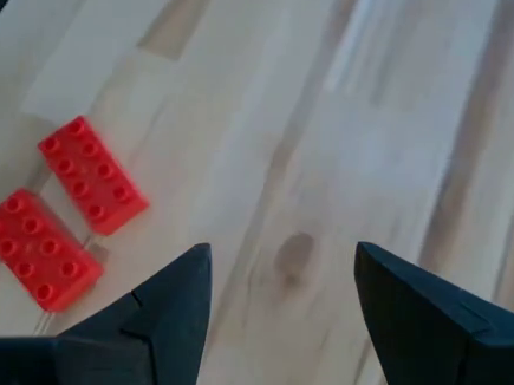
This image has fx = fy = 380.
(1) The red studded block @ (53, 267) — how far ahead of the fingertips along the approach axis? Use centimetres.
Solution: 7.5 cm.
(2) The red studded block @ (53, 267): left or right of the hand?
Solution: Left.
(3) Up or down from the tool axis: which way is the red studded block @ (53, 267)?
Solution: Down.
